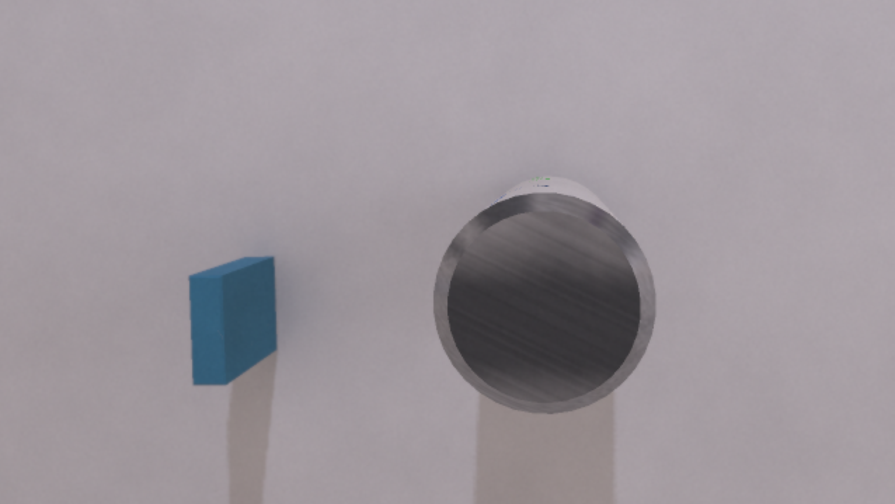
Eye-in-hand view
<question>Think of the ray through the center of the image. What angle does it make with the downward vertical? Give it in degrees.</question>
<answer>11°</answer>
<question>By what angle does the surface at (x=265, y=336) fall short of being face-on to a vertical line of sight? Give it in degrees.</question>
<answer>90°</answer>
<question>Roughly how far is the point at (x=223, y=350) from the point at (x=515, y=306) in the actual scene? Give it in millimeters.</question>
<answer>141 millimeters</answer>
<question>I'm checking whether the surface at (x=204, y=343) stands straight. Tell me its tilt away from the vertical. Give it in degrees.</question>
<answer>90°</answer>
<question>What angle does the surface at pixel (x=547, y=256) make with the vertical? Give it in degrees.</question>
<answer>90°</answer>
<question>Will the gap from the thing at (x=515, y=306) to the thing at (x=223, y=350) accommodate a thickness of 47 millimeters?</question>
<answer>yes</answer>
